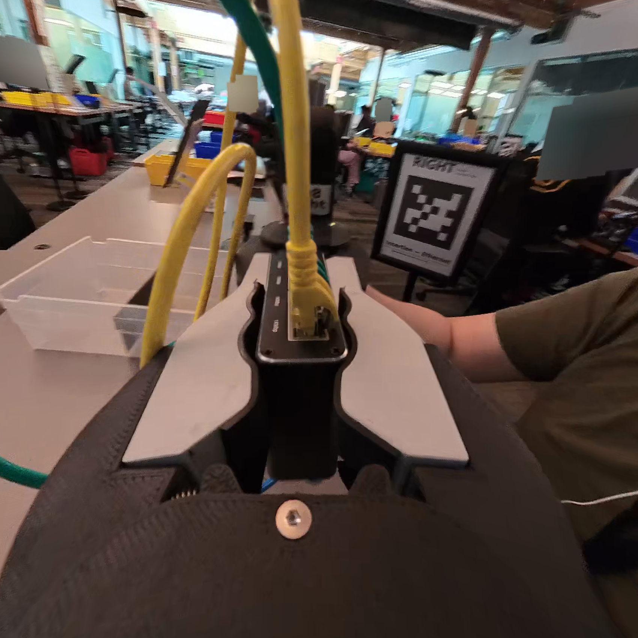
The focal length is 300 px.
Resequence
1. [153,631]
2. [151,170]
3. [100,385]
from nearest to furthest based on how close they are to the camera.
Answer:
[153,631] < [100,385] < [151,170]

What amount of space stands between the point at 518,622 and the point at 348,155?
4839mm

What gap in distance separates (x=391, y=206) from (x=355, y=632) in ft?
2.76

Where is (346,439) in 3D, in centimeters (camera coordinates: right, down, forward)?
(0.6, 2.8, 7.4)

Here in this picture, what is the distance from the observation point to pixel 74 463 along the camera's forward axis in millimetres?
60

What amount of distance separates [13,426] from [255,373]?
0.42 m

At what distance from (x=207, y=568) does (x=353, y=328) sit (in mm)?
70

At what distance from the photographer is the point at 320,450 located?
112 mm

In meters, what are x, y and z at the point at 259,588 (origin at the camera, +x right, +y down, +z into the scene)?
(-0.009, 0.038, 0.044)

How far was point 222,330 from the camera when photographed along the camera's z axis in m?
0.10

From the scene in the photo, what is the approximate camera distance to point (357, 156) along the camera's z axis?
14.110 ft

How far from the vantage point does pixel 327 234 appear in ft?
0.78

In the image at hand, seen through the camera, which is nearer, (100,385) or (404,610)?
(404,610)

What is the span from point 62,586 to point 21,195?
4199 millimetres

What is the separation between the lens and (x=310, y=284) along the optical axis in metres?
0.09

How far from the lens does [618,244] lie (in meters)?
1.40

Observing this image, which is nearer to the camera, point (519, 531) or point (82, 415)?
point (519, 531)

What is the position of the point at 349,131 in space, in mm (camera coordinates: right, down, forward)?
(480, -3067, 4789)

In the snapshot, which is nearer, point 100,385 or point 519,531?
point 519,531

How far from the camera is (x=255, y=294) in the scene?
117mm

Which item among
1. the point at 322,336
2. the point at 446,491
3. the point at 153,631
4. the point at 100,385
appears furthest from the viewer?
the point at 100,385

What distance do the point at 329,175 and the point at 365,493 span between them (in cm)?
22.0

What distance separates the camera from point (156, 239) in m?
0.86
